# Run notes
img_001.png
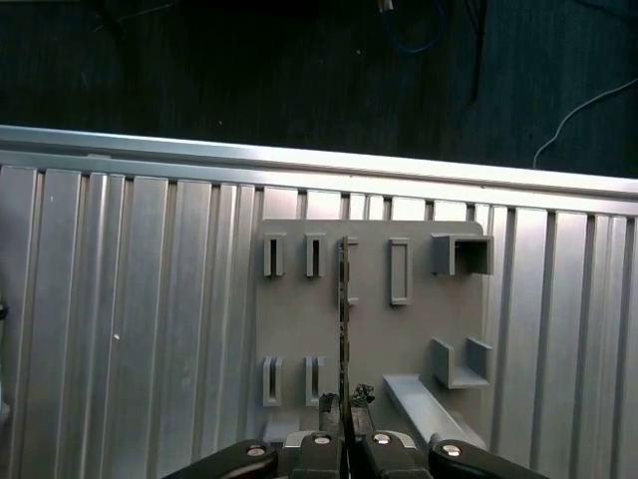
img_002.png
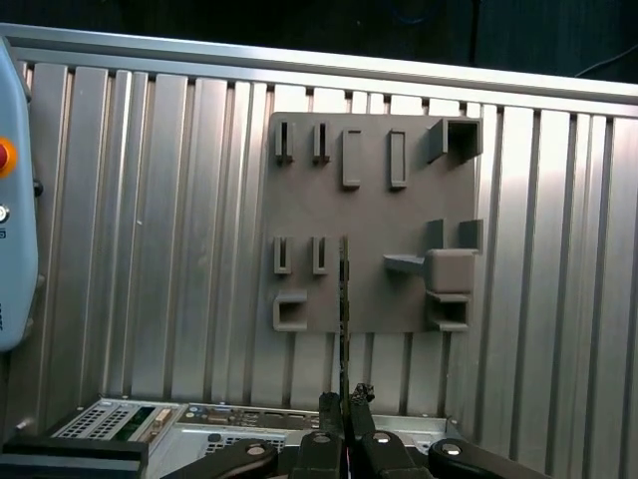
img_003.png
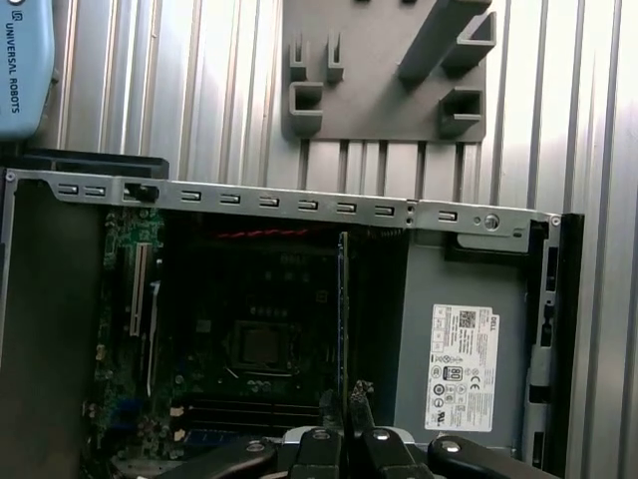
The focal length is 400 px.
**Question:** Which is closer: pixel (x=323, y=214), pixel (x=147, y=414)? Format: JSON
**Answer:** {"result": "pixel (x=323, y=214)"}

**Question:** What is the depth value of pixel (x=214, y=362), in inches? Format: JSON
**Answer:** {"result_in": 14.9}

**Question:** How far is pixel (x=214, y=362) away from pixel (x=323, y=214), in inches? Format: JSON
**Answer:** {"result_in": 8.8}

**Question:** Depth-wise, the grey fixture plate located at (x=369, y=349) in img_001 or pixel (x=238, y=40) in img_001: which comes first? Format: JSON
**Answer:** {"result": "grey fixture plate located at (x=369, y=349) in img_001"}

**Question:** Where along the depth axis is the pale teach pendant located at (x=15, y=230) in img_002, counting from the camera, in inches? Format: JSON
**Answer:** {"result_in": 13.5}

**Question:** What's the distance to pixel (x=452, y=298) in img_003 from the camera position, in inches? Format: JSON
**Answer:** {"result_in": 9.6}

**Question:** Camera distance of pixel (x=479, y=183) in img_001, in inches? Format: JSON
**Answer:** {"result_in": 14.7}

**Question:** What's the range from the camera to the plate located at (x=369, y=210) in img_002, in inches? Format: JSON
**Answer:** {"result_in": 15.5}

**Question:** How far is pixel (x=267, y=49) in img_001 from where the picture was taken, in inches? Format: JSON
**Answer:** {"result_in": 46.9}

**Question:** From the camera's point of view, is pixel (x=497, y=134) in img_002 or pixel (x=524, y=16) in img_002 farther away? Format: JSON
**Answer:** {"result": "pixel (x=524, y=16) in img_002"}

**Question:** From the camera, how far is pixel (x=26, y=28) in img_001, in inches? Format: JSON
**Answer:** {"result_in": 46.0}

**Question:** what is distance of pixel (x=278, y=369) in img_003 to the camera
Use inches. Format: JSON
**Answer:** {"result_in": 14.8}

